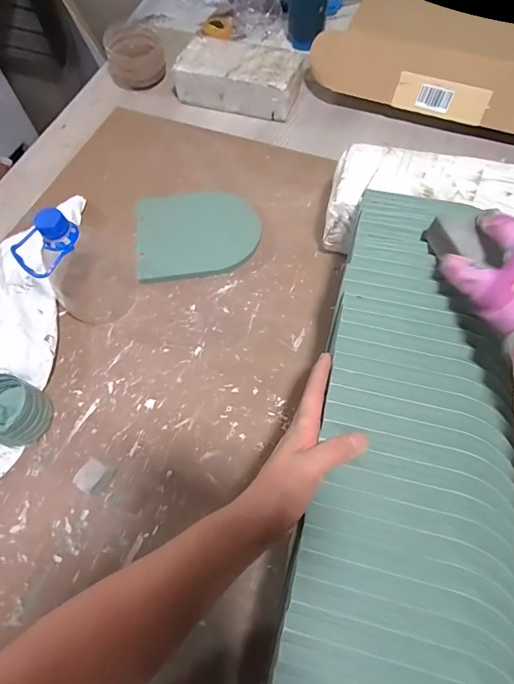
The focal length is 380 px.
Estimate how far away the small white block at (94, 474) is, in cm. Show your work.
Edge pixels: (79, 469), (109, 487)
Actual size ≈ 3.6 cm
Size in the image = √((109 - 79)² + (487 - 469)²) = 35 px
Depth = focal length × actual size / size in the image = 380 × 3.6 / 35 = 39.1 cm
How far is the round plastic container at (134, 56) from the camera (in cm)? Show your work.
Edge pixels: (134, 24), (134, 90)
Actual size ≈ 11.9 cm
Size in the image = 90 - 24 = 66 px
Depth = focal length × actual size / size in the image = 380 × 11.9 / 66 = 68.5 cm
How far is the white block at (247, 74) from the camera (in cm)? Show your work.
Edge pixels: (174, 64), (299, 89)
Actual size ≈ 22.0 cm
Size in the image = √((299 - 174)² + (89 - 64)²) = 127 px
Depth = focal length × actual size / size in the image = 380 × 22.0 / 127 = 65.8 cm
